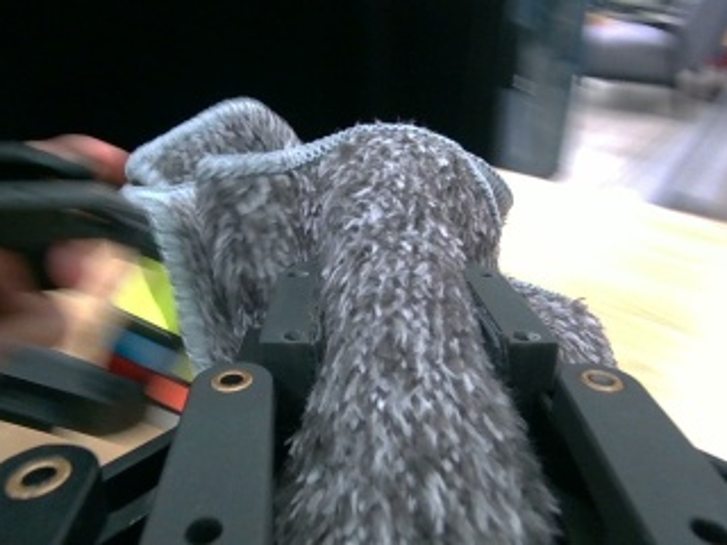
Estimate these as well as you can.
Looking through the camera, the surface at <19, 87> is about 0.8 meters away.
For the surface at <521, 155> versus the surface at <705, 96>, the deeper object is the surface at <705, 96>.
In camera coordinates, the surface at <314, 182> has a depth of 0.1 meters.
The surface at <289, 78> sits 1.3 meters from the camera.
